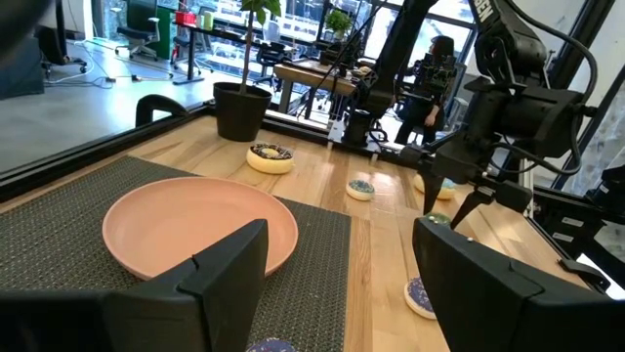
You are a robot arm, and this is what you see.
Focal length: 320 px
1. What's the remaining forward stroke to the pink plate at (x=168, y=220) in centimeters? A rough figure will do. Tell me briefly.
The pink plate at (x=168, y=220): 22 cm.
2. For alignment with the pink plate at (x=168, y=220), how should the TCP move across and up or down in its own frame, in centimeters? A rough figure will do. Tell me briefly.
Move 18 cm left and 11 cm down.
